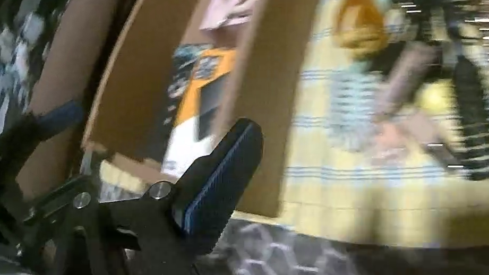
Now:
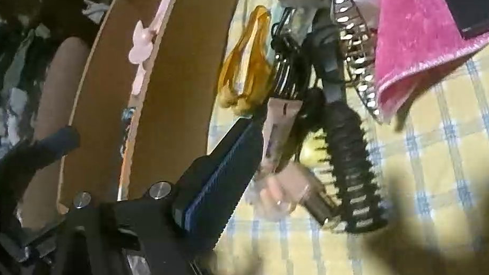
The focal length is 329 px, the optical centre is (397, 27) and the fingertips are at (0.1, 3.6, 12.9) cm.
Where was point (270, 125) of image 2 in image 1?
[404, 68]
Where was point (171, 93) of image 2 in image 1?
[277, 27]
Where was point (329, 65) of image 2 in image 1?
[453, 22]
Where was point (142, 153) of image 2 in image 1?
[249, 80]
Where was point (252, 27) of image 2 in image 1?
out of view
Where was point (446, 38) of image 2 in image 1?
out of view
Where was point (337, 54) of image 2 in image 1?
[459, 14]
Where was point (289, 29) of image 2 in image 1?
out of view
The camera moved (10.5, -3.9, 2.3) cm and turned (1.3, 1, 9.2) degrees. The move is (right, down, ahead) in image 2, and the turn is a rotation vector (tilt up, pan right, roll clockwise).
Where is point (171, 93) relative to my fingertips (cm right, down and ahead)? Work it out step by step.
In image 1: (277, 27)
Lens distortion: too large to triangulate
Depth ≈ 25.2 cm
Right of the camera ≈ -21.4 cm
Down from the camera ≈ 6.2 cm
Offset = (right, down, depth) − fingertips = (-21.4, 6.2, 25.2) − (0.1, 3.6, 12.9) = (-21.5, 2.6, 12.3) cm
Between the fingers? no
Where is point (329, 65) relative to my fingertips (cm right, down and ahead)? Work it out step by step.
In image 1: (453, 22)
Lens distortion: small
Without the rotation = (453, 22) rotated by (-1.3, -1, -9.2) degrees = (446, 21)
Disparity in x = 446 − 329 = 117 px
Pixels from centre = 446 − 397 = 49 px
Depth = (focal length × move right − pixels from centre × move ahead) ÷ disparity = (329 × 10.5 − 49 × 2.3) ÷ 117 = (3454.5 − 112.7) ÷ 117 = 3341.8 ÷ 117 = 28.6 cm
Right of the camera ≈ -6.0 cm
Down from the camera ≈ 3.4 cm
Offset = (right, down, depth) − fingertips = (-6.0, 3.4, 28.6) − (0.1, 3.6, 12.9) = (-6.1, -0.2, 15.7) cm
Between the fingers? no
